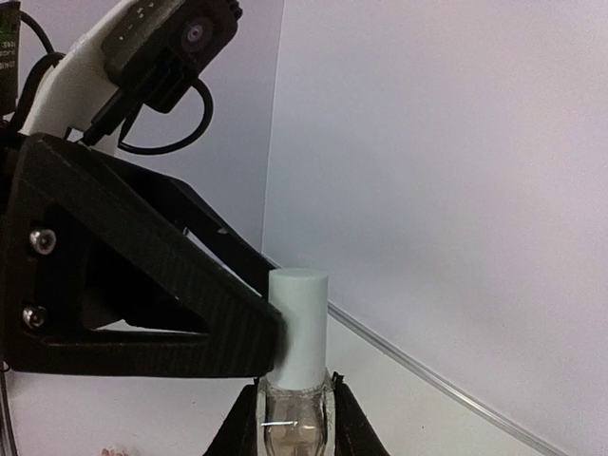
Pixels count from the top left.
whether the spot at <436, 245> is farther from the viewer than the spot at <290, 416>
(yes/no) Yes
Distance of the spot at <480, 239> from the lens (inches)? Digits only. 19.7
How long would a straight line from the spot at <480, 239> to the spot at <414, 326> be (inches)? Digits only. 9.4
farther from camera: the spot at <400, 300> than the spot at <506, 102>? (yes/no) Yes
